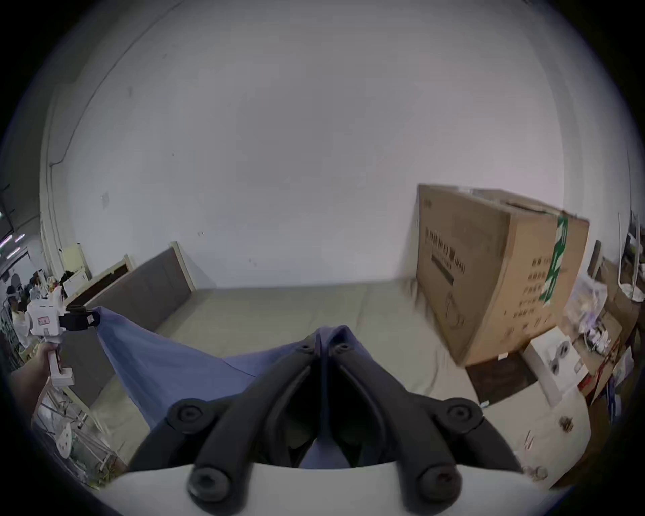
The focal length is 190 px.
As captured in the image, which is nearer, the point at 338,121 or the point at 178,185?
the point at 338,121

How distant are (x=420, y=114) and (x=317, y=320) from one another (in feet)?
3.475

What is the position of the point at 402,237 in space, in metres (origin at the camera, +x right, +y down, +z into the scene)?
(0.407, -0.105, 0.913)

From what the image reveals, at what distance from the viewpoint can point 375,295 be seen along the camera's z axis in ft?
2.956

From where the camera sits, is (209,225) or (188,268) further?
(188,268)

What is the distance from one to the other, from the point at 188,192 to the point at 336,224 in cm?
91.9

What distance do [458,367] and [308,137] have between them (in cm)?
109.0

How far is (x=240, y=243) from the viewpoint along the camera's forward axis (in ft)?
3.384

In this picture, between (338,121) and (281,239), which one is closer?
(338,121)

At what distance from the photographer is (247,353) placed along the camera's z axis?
25.56 inches

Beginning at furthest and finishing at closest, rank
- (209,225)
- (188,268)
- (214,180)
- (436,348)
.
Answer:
(188,268), (209,225), (214,180), (436,348)

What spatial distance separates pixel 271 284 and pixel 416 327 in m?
0.820

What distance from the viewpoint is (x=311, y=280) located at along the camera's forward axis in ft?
3.515

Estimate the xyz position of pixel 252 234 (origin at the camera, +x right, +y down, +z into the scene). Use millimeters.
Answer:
(-386, -131, 1001)

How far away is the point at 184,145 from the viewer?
2.654ft

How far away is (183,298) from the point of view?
1.086 meters

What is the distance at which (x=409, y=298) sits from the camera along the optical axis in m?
0.830

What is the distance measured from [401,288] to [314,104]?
39.09 inches

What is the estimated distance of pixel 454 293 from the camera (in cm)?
53.6

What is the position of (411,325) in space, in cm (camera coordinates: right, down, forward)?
(35.1, 26.5, 67.0)

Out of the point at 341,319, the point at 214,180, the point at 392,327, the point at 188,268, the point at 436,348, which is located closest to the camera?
the point at 436,348

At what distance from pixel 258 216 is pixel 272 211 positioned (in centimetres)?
8.5

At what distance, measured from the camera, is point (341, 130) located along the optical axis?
73.7 centimetres
